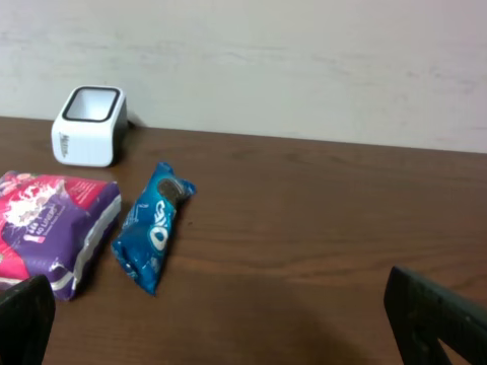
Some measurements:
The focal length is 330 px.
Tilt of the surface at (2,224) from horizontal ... 4°
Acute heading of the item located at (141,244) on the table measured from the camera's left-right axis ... 85°
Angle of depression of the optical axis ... 32°
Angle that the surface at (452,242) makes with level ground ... 0°
